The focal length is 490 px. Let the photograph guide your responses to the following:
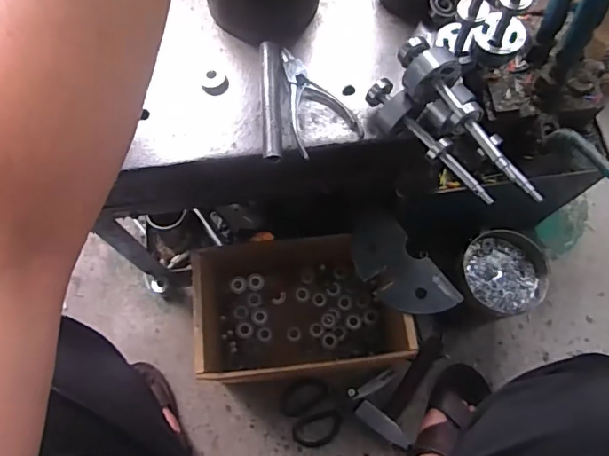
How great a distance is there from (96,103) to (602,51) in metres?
1.063

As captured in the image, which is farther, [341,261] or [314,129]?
[341,261]

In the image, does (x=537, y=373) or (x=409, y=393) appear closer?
(x=537, y=373)

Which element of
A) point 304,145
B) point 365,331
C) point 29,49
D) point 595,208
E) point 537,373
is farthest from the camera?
point 595,208

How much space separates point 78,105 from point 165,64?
13.95 inches

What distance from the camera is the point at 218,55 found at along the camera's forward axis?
1.842ft

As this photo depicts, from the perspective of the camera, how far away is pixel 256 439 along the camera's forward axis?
85.4cm

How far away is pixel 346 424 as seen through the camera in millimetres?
866

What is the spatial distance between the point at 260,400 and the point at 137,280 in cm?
31.8

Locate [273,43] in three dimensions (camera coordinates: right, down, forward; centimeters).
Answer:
(-3.4, -20.4, 54.7)

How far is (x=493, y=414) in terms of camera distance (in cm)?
46.0

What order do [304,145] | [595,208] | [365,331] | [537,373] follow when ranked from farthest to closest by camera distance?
[595,208]
[365,331]
[304,145]
[537,373]

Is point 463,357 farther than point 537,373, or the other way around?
point 463,357

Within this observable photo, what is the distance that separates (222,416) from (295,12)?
66.1 centimetres

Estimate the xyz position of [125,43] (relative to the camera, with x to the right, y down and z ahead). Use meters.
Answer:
(-0.090, -0.093, 0.250)

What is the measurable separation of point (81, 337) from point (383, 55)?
1.454ft

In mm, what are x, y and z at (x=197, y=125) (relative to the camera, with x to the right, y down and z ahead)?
(-115, -111, 533)

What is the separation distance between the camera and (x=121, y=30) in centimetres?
24.4

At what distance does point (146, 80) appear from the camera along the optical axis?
0.943 feet

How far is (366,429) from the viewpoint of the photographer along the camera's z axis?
2.819 ft

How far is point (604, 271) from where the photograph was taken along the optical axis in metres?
0.956

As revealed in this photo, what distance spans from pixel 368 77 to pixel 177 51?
0.711 ft

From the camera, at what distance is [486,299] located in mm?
745
